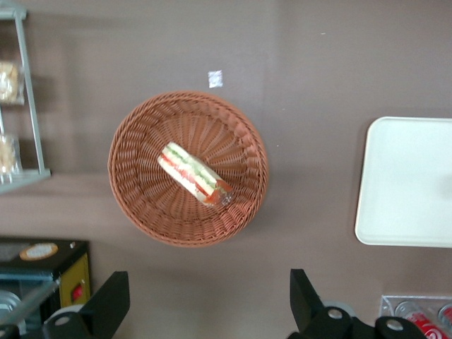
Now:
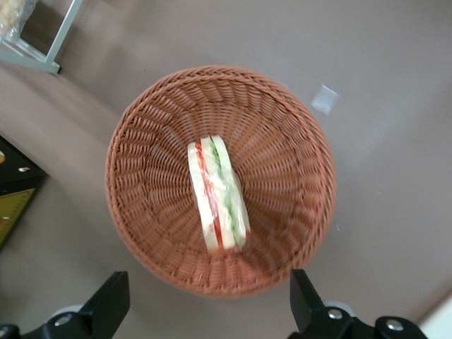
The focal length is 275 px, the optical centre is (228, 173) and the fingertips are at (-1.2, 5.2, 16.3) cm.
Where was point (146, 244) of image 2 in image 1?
[175, 233]
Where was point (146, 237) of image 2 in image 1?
[172, 230]
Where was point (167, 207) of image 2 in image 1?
[172, 205]
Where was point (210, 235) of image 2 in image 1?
[198, 194]
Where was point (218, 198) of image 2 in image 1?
[190, 174]
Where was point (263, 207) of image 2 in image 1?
[226, 164]
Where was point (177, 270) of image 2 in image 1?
[203, 235]
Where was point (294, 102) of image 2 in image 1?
[195, 94]
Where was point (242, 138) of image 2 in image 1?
[184, 133]
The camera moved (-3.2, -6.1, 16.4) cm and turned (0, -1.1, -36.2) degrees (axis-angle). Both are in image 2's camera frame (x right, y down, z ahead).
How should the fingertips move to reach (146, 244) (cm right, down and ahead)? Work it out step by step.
Same point in image 1: (175, 233)
Lens distortion: small
Without the rotation = (175, 233) rotated by (0, 1.1, 36.2) degrees = (155, 192)
Parallax in y = 192 − 244 = -52 px
Pixels from centre = 192 − 173 = 19 px
Depth = (focal length × move down − pixels from centre × move ahead) / parallax = (275 × (-6.1) − 19 × 16.4) / (-52) = (-1677.5 − 311.6) / (-52) = -1989.1 / (-52) = 38.3 cm
Right of the camera = (x − centre x) × depth / focal length = (146 − 228) × 38.3 / 275 = -11.4 cm
Down from the camera = (y − centre y) × depth / focal length = (244 − 173) × 38.3 / 275 = 9.9 cm
From the fingertips = (right, down, depth) − fingertips = (-11.4, 9.9, 38.3) − (-1.2, 5.2, 16.3) = (-10.2, 4.7, 22.0) cm
Is that point where the fingertips would close? no
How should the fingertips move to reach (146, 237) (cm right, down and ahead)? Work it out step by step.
Same point in image 1: (172, 230)
Lens distortion: small
Without the rotation = (172, 230) rotated by (0, 1.1, 36.2) degrees = (154, 187)
Parallax in y = 187 − 237 = -50 px
Pixels from centre = 187 − 173 = 14 px
Depth = (focal length × move down − pixels from centre × move ahead) / parallax = (275 × (-6.1) − 14 × 16.4) / (-50) = (-1677.5 − 229.6) / (-50) = -1907.1 / (-50) = 38.1 cm
Right of the camera = (x − centre x) × depth / focal length = (146 − 228) × 38.1 / 275 = -11.4 cm
Down from the camera = (y − centre y) × depth / focal length = (237 − 173) × 38.1 / 275 = 8.9 cm
From the fingertips = (right, down, depth) − fingertips = (-11.4, 8.9, 38.1) − (-1.2, 5.2, 16.3) = (-10.2, 3.7, 21.8) cm
Is that point where the fingertips would close? no
